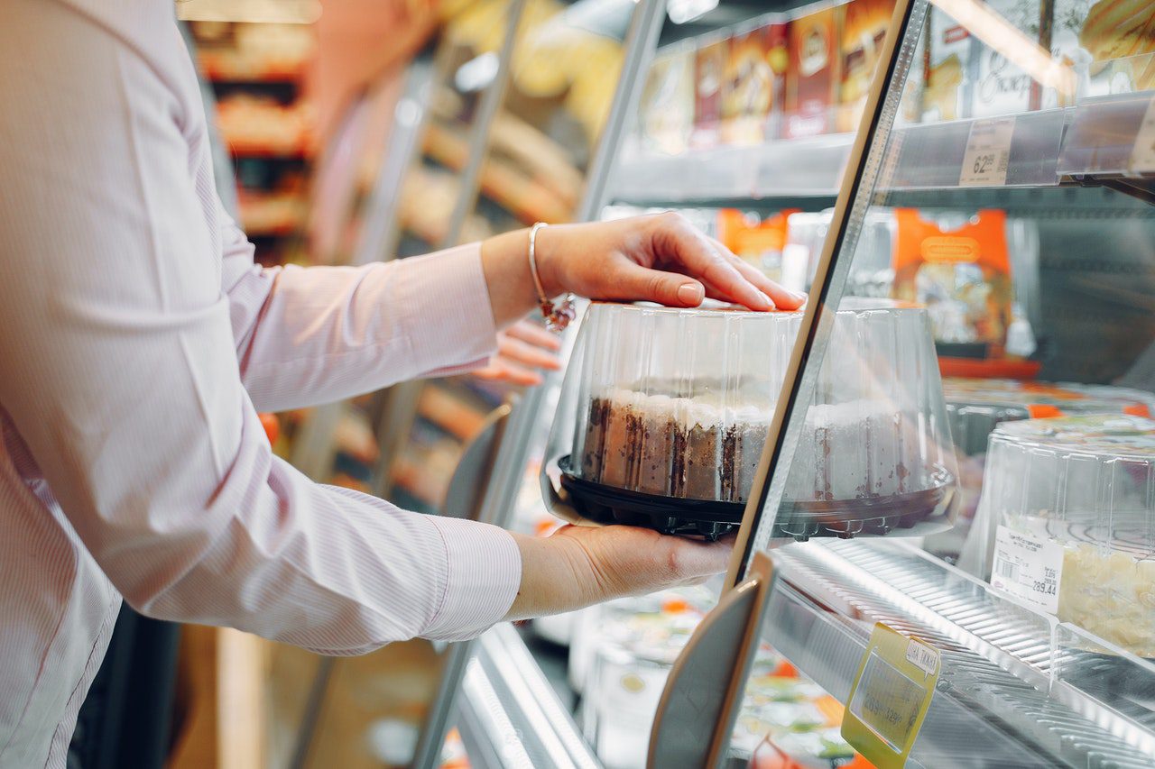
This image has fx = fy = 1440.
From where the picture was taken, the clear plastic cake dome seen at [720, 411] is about 90 cm away.
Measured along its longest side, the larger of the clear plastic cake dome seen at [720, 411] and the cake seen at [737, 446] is the clear plastic cake dome.
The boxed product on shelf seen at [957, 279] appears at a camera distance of 118 cm.
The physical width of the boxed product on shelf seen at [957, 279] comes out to 14 cm.
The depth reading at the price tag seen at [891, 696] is 81 cm.
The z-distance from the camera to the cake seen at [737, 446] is 89 cm.
